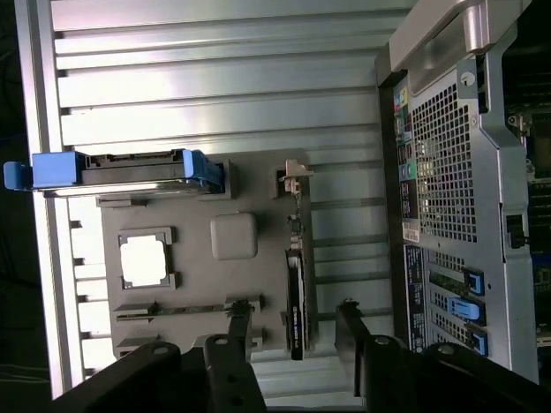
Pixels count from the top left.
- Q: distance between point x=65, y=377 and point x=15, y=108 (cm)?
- Around 123.6 cm, point to point.
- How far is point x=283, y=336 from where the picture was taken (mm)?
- About 365 mm from the camera.
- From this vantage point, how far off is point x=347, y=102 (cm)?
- Somewhere near 37.0 cm.
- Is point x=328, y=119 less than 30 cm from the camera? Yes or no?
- no
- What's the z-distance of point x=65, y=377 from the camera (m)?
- That's 0.370 m.
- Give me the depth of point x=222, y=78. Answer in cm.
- Depth: 37.0 cm.
